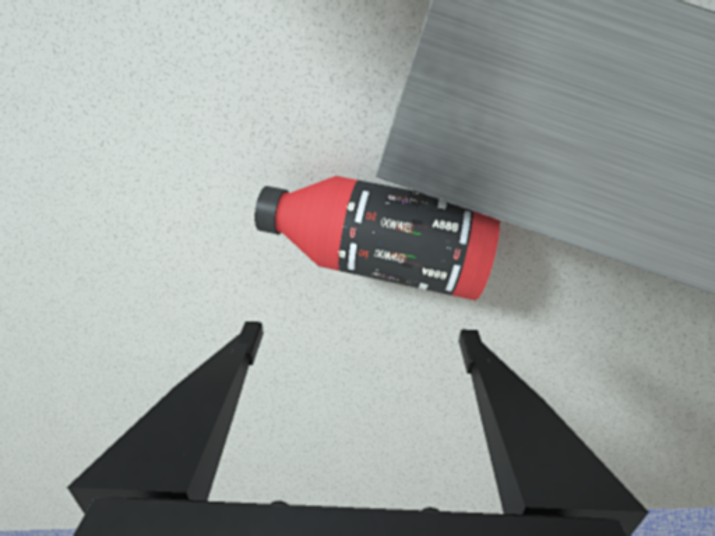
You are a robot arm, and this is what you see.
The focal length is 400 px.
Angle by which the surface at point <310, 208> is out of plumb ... 44°
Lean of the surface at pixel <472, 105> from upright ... 90°
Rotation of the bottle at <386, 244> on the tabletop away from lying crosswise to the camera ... 8°
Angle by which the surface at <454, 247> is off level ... 24°
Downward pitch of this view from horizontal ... 60°
